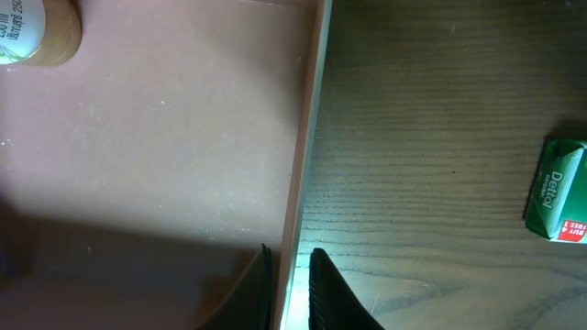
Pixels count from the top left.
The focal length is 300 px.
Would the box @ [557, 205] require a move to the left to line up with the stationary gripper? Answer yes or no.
Yes.
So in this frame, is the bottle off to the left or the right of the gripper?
left
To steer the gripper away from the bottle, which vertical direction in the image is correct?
down
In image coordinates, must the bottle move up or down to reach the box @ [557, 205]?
down
